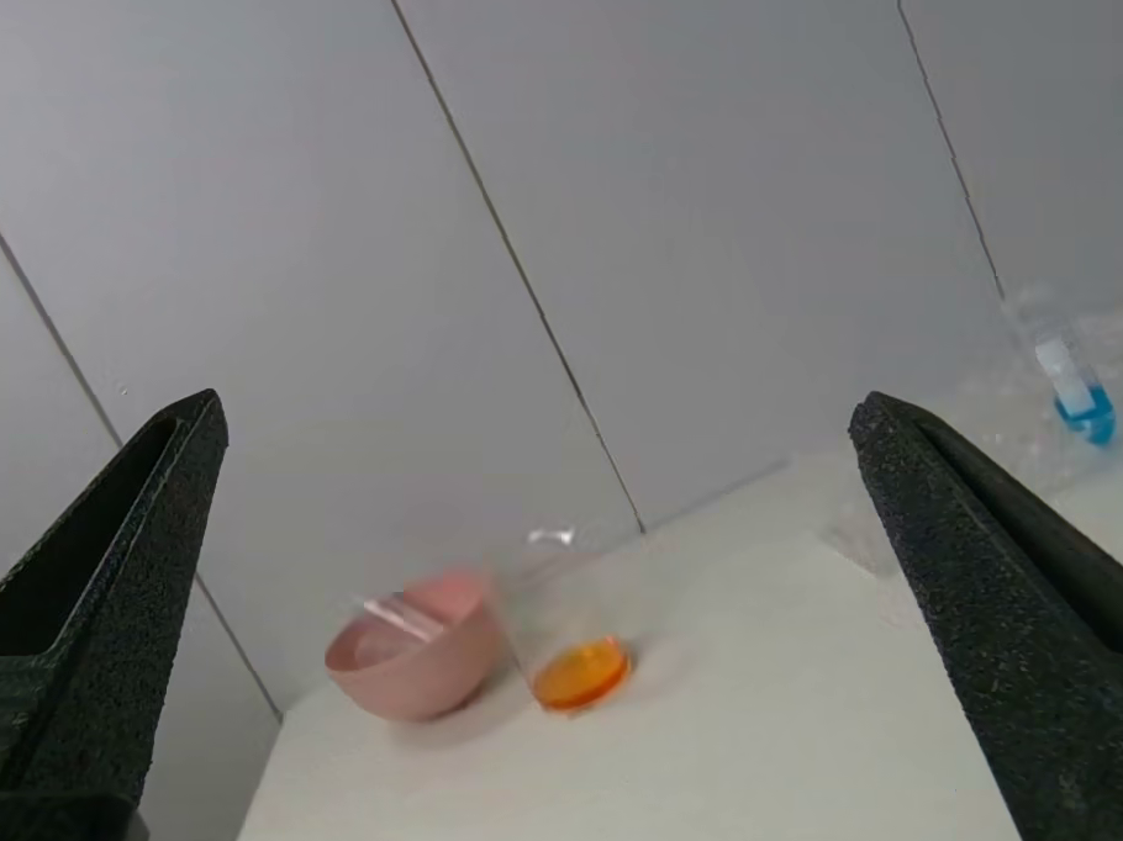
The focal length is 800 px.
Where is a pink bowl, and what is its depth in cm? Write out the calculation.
Position in the image: (409, 688)
Edges: (349, 697), (492, 612)
Size in the image = √((492 − 349)² + (697 − 612)²) = 166 px
True size ≈ 12.4 cm
Depth = focal length × true size ÷ size in the image = 800 × 12.4 ÷ 166 = 59.8 cm
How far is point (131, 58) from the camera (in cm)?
67.5
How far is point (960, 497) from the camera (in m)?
0.09
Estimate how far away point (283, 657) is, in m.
0.79
